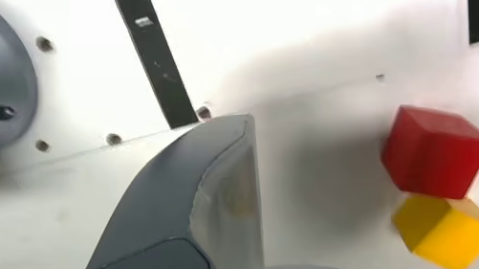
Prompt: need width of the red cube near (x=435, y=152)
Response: Around 5.3cm across.

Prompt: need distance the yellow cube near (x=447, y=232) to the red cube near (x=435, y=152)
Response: Best guess: 5.8cm.

